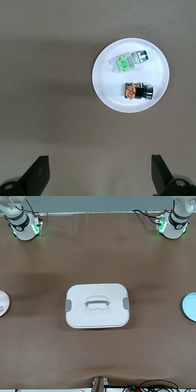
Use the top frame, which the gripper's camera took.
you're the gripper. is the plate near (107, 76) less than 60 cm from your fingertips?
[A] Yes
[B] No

A

